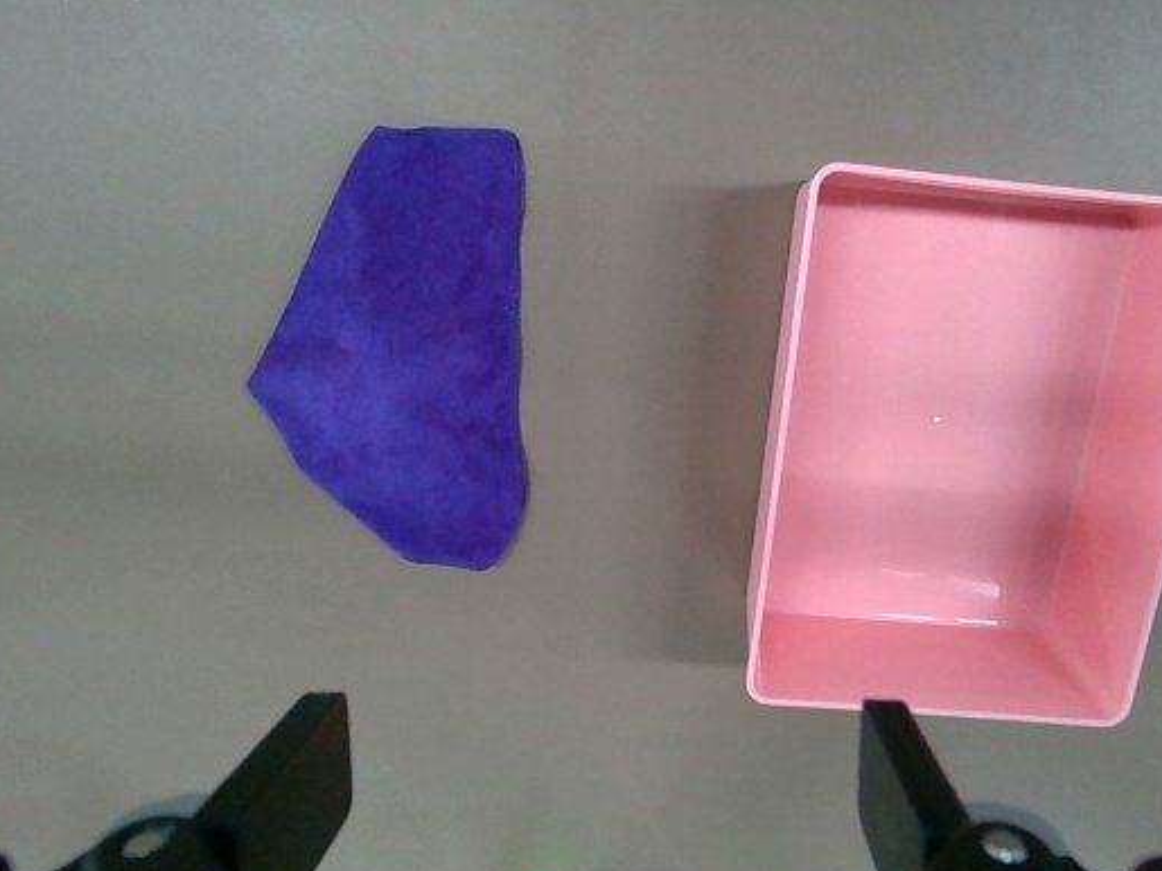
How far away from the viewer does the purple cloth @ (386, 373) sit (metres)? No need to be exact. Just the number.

0.57

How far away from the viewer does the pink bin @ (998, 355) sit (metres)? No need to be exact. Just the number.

0.58

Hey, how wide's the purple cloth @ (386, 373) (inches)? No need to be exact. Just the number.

7

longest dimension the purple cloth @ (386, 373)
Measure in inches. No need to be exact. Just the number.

11

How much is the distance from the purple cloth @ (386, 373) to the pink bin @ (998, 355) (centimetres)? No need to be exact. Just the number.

40

